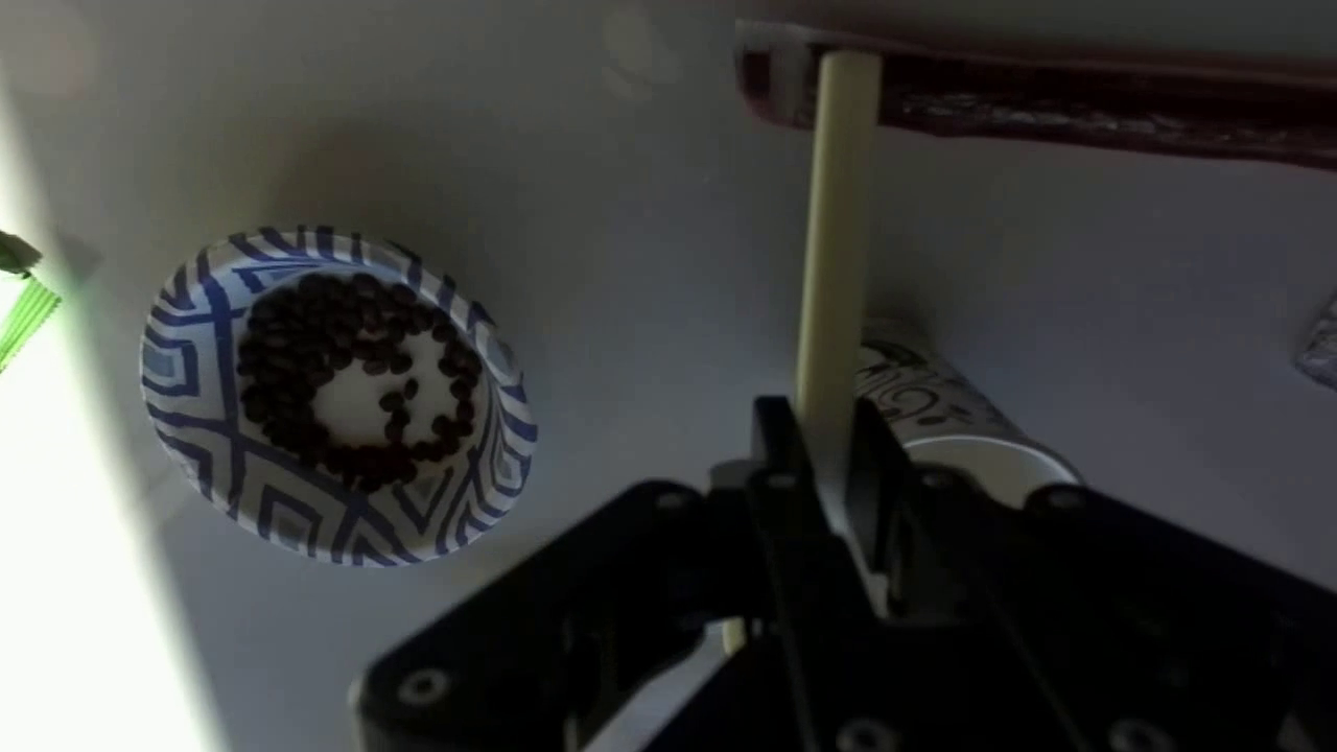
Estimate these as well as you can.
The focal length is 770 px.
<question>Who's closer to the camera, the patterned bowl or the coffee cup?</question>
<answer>That would be the coffee cup.</answer>
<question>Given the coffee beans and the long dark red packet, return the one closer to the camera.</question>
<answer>The closer one is the long dark red packet.</answer>
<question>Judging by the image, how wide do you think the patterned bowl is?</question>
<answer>About 0.143 m, judging by the image.</answer>
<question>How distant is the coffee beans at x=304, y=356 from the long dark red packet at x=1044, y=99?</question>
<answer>Just about 0.290 m.</answer>
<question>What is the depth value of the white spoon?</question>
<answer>It's roughly 0.152 m from the lens.</answer>
